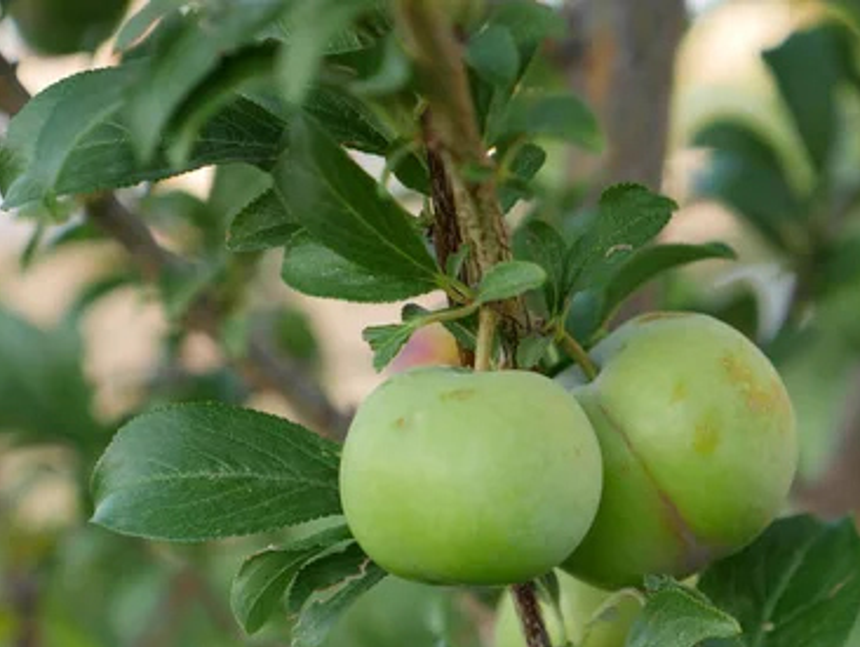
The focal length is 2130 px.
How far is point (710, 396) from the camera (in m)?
0.37
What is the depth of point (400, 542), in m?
0.35
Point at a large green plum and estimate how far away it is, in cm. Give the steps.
Pixel: (682, 448)
Edge pixels: (640, 582), (710, 318)
Apparent size = sqrt((710 - 640)^2 + (582 - 318)^2) = 273 px
True size: about 4.8 cm
Depth = focal length * true size / apparent size = 2130 * 4.8 / 273 = 37.5 cm
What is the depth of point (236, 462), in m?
0.38
